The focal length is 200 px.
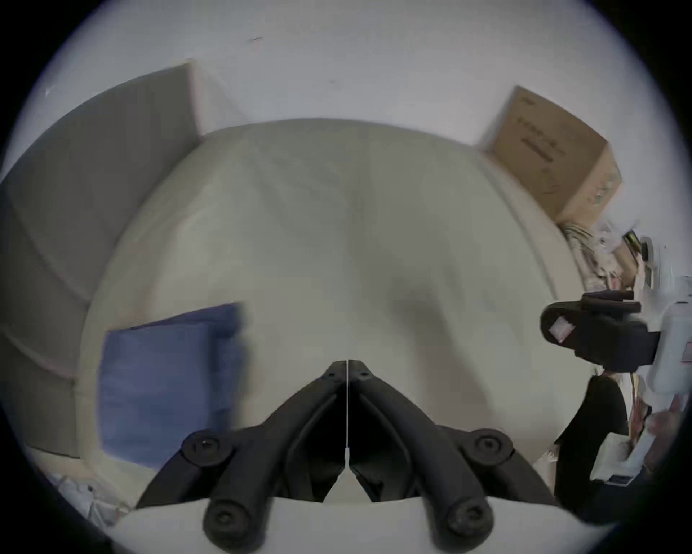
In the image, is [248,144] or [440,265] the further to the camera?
[248,144]

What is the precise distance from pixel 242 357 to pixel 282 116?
3.006ft

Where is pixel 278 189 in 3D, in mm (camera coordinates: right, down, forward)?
(-135, -177, 373)

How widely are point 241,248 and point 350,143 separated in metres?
0.496

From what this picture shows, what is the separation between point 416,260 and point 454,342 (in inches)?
5.52

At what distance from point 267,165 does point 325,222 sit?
0.836 feet

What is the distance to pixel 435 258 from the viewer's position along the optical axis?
329mm

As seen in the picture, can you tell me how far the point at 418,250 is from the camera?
1.093 feet

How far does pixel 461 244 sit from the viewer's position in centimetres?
36.5

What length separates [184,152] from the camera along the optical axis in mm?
480

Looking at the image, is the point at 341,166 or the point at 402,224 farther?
the point at 341,166

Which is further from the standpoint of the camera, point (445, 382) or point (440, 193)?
point (440, 193)

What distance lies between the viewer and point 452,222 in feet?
1.312

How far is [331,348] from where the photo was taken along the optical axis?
22.5 centimetres

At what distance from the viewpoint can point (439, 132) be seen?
0.790 m

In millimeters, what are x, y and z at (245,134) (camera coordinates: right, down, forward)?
(-358, -509, 552)

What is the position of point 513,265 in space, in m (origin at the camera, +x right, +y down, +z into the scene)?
(0.385, -0.029, 0.369)

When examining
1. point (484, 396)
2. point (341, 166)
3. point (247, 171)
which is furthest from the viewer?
point (341, 166)

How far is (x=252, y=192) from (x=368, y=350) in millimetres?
360

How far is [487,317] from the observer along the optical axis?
0.918ft

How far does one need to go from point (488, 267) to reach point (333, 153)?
47.7 cm

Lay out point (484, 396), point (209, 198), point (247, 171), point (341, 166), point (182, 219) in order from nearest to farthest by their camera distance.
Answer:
point (484, 396) → point (182, 219) → point (209, 198) → point (247, 171) → point (341, 166)

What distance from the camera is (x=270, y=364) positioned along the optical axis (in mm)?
204
